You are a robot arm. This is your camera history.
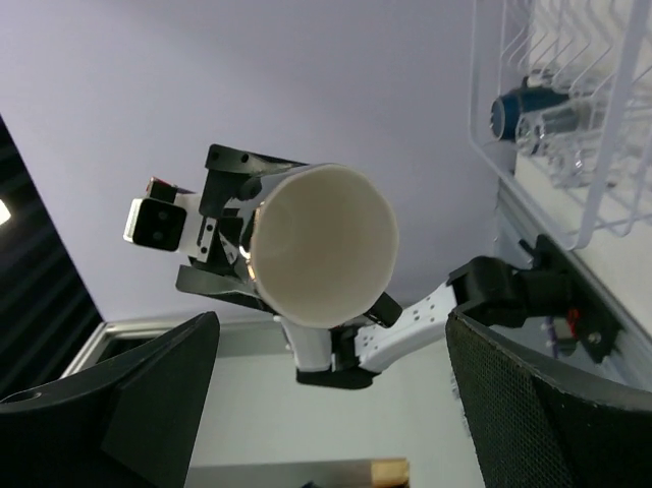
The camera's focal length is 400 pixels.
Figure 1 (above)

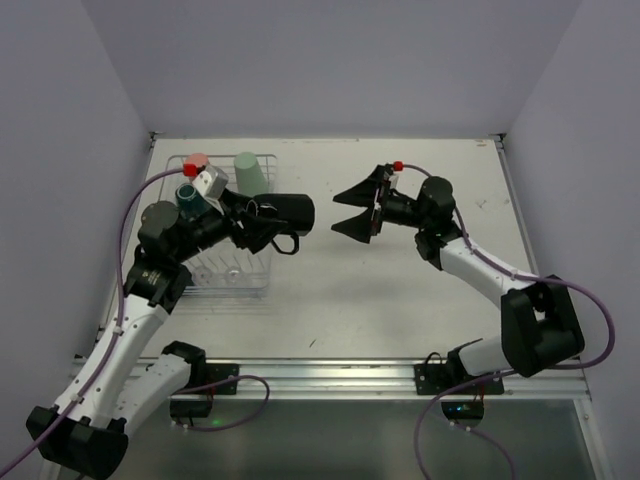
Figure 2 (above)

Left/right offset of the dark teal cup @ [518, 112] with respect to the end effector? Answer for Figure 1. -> Right by 8.0 inches.
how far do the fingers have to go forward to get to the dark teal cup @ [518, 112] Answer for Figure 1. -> ~12.4 inches.
